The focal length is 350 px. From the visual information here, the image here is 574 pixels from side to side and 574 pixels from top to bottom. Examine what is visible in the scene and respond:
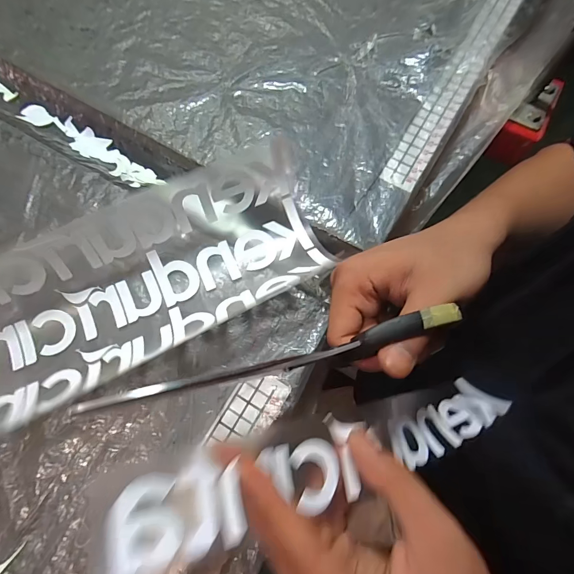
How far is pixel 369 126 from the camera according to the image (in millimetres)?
308

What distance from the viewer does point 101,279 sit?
0.241 metres

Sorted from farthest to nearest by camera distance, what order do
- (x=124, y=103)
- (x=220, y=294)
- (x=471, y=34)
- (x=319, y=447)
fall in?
1. (x=471, y=34)
2. (x=124, y=103)
3. (x=220, y=294)
4. (x=319, y=447)

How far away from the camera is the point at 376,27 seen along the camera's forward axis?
1.129 feet

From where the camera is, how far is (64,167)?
10.83 inches

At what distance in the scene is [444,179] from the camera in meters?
0.321

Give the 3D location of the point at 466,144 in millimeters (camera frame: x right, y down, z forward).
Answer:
(154, -123, 327)

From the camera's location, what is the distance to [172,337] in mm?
220

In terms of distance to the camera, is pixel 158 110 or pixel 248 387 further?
pixel 158 110

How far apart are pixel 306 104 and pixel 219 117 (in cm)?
7.5

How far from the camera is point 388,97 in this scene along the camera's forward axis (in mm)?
318

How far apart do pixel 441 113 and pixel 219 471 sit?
32.4 cm

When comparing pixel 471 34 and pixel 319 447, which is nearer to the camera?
pixel 319 447

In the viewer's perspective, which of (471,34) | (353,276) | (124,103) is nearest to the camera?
(353,276)

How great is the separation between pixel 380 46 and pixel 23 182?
32.5 centimetres

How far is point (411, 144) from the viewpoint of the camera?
0.996 feet

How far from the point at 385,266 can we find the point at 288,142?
141 millimetres

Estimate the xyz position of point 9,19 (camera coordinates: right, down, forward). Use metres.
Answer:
(-0.265, -0.254, 0.326)

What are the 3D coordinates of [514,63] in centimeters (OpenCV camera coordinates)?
(20.7, -20.4, 35.3)

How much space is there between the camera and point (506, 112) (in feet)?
1.088

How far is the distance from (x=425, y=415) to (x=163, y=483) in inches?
7.72

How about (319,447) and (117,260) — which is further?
(117,260)

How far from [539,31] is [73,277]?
494mm
